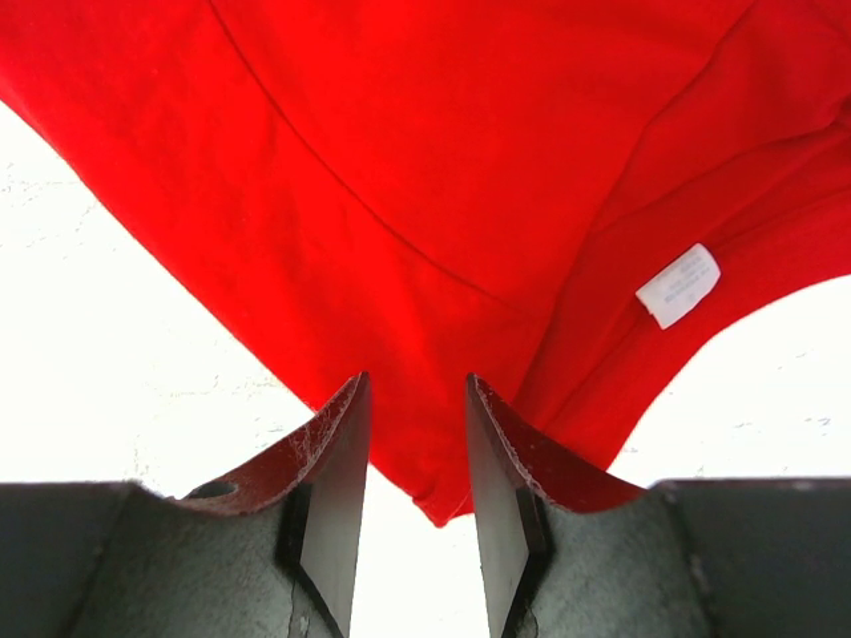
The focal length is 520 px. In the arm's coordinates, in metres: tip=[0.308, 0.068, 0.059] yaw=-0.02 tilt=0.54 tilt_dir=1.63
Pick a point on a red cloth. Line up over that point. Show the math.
Red cloth: at (418, 193)
Spot straight below the gripper: (421, 347)
Offset right in the picture ≈ -0.001 m
Offset up in the picture ≈ 0.053 m
Picture right, in the arm's axes = (cos(yaw), sin(yaw)) = (cos(-0.02), sin(-0.02)) = (1.000, -0.020)
Picture up, in the arm's axes = (-sin(yaw), cos(yaw)) = (0.020, 1.000)
Move = offset right * picture right + offset up * picture up = -0.001 * (1.000, -0.020) + 0.053 * (0.020, 1.000) = (0.000, 0.053) m
Target = tip + move = (0.308, 0.068) + (0.000, 0.053) = (0.308, 0.121) m
Distance to move = sqrt(0.000^2 + 0.053^2) = 0.053 m
Lined up already (within 0.02 m)? 0.053 >= 0.02, so no
